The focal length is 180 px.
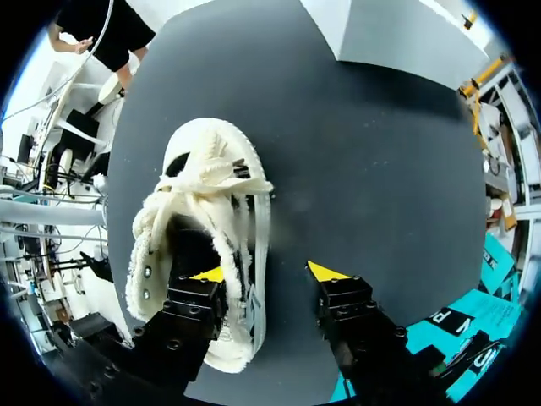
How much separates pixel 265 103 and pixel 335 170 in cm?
10.7

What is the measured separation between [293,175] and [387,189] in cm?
10.4

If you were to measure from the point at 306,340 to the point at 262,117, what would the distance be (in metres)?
0.259

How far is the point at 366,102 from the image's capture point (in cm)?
17.1

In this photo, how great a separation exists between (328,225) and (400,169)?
10.8 centimetres

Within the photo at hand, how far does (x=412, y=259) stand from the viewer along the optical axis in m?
0.154

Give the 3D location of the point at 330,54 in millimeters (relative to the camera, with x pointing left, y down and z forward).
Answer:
(-82, -206, 179)

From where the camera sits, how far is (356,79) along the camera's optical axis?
173 millimetres

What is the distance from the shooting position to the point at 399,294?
0.152 meters

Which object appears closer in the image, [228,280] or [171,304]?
[171,304]

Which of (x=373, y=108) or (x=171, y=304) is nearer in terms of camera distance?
(x=171, y=304)

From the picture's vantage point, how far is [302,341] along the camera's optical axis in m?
0.160

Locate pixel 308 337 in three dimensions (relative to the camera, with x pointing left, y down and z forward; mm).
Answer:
(-43, 157, 159)

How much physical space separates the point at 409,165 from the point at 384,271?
12.6cm

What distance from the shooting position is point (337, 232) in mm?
167

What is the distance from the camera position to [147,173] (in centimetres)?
19.2

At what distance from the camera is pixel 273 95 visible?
0.182 m

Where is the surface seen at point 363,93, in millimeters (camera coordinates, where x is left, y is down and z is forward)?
(-115, -133, 171)

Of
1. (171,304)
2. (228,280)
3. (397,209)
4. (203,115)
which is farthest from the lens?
(203,115)

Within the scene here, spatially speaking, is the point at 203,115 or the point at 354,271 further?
the point at 203,115

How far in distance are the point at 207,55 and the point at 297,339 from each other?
1.361ft

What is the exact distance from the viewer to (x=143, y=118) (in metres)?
0.202

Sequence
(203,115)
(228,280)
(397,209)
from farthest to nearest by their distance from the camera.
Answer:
(203,115)
(397,209)
(228,280)
